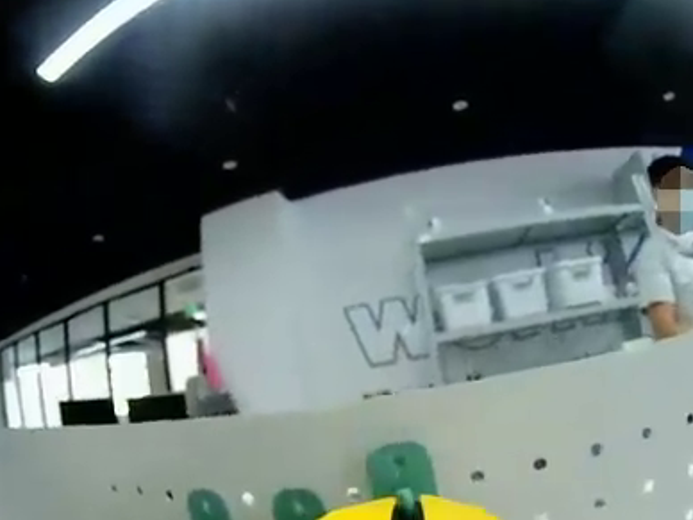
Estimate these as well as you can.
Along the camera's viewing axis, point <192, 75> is 1.9 m out.
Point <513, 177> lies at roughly 2.7 m from the camera.
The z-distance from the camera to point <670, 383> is 0.1 m.
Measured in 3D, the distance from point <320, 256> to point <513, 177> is 1.6 m.
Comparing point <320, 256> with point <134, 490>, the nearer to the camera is point <134, 490>.
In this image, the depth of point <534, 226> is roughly 2.1 m.
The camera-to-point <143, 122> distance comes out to 2.1 m.
